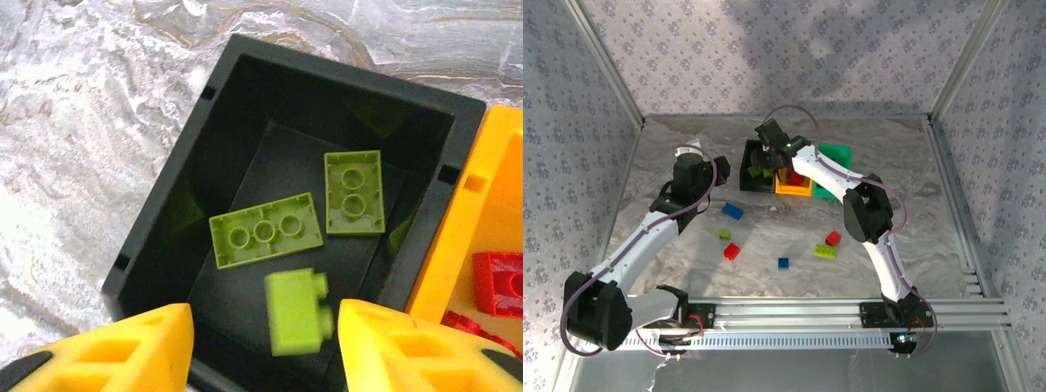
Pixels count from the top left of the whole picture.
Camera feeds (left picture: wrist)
Using the gripper's own axes, the move from the fingertips to the black bin near [164, 205] is 0.046 meters left, 0.005 meters up and 0.064 meters forward.
